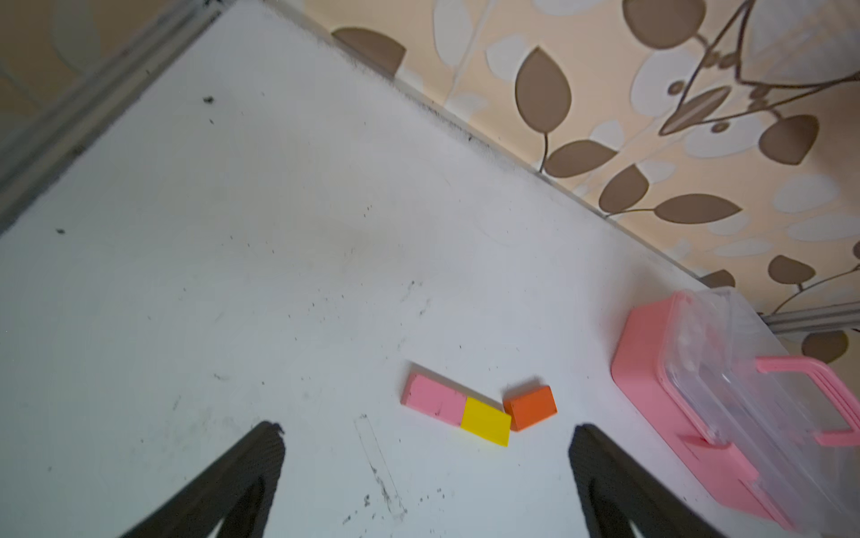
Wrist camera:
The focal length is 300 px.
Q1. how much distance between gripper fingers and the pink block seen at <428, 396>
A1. 19.8 cm.

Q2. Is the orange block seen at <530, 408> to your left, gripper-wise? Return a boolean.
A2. False

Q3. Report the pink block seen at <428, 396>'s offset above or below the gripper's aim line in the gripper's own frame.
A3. 14.2 cm down.

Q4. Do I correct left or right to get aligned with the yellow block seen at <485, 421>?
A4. Right.

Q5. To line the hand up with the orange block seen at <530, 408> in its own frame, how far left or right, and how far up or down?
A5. 11.1 cm to the right, 18.6 cm down.

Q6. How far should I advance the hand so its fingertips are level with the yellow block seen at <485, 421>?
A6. 14.0 cm.

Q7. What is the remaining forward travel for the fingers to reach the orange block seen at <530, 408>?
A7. 16.3 cm.

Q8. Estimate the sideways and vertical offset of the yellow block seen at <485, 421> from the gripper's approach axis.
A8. 5.7 cm to the right, 17.5 cm down.

